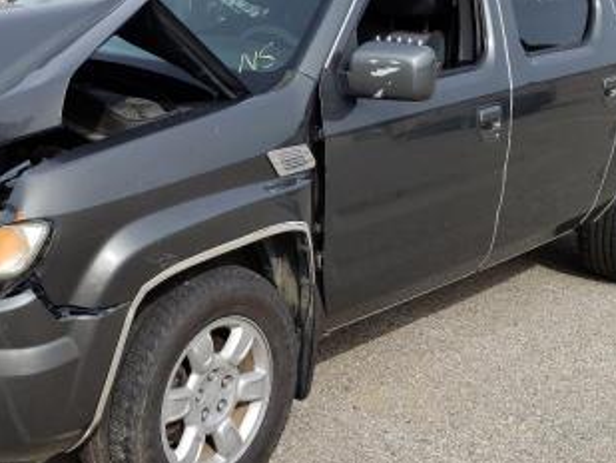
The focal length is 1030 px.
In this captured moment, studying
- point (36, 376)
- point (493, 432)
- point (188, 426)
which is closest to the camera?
point (36, 376)

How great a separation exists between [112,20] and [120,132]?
0.32 meters

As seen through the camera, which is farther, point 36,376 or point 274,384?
point 274,384

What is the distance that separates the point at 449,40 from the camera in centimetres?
410

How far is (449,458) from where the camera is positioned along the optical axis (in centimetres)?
368

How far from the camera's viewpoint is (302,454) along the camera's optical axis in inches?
143

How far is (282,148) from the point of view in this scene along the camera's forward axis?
317 centimetres

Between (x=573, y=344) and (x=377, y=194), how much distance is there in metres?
1.66

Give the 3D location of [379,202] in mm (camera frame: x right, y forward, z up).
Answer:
(243, 3592, 100)

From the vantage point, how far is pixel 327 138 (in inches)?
131

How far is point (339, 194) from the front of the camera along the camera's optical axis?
11.2 ft

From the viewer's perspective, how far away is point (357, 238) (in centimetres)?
354

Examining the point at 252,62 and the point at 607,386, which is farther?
the point at 607,386

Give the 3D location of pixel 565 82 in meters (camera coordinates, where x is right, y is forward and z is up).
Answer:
(1.07, 4.47, 0.63)

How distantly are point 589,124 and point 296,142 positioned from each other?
196cm

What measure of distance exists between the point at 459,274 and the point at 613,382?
80cm

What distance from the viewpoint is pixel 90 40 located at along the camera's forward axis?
2.82 meters

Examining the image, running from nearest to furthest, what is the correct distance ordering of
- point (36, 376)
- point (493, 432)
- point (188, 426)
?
point (36, 376)
point (188, 426)
point (493, 432)

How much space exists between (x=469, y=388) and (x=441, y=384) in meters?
0.11

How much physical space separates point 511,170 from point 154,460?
203cm

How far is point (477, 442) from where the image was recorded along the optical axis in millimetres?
3814

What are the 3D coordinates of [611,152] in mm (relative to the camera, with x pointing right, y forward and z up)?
(1398, 4976, 368)

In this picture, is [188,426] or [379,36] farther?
[379,36]
